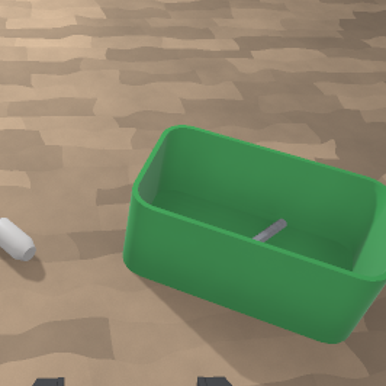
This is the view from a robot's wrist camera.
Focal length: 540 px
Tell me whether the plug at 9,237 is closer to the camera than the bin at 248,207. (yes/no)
Yes
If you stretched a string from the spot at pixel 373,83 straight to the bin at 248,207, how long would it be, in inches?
10.7 in
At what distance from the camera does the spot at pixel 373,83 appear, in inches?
23.7 in
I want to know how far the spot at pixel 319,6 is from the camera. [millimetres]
737 mm
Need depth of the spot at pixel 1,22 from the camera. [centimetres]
57.7 cm
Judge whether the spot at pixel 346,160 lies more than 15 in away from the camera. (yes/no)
Yes
